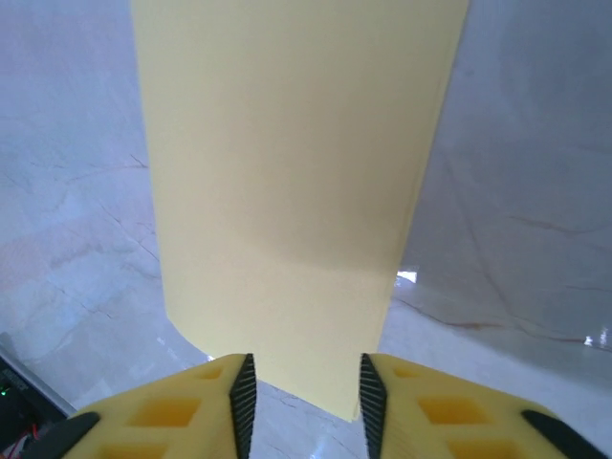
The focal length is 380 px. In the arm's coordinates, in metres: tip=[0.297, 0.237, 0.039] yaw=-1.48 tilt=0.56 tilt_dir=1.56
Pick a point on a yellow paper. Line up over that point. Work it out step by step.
Yellow paper: at (292, 112)
Spot straight below the gripper: (355, 314)
Gap right in the picture ≈ -0.020 m
Gap up in the picture ≈ 0.059 m
Picture right, in the arm's axes = (cos(yaw), sin(yaw)) = (cos(-1.48), sin(-1.48)) = (0.091, -0.996)
Picture up, in the arm's axes = (-sin(yaw), cos(yaw)) = (0.996, 0.091)
Move = gap right · picture right + gap up · picture up = -0.020 · (0.091, -0.996) + 0.059 · (0.996, 0.091) = (0.057, 0.025) m
New position = tip + move = (0.297, 0.237) + (0.057, 0.025) = (0.354, 0.262) m
Length of the move = √(0.057² + 0.025²) = 0.062 m
Lined up to begin with (within 0.02 m)? 0.062 ≥ 0.02, so no
